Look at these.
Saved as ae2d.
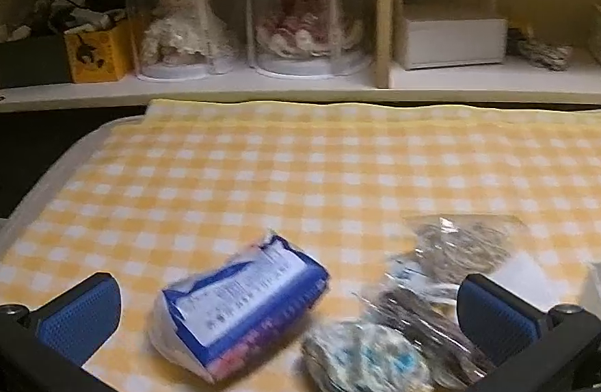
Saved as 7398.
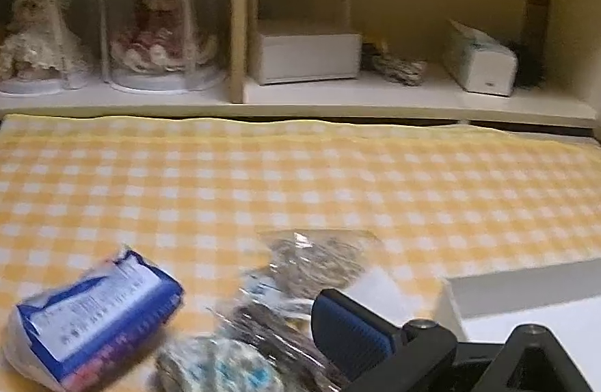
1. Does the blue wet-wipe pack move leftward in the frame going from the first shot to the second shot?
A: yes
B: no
A
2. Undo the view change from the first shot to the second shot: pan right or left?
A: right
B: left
B
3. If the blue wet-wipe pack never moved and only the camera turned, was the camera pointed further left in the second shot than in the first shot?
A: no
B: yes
A
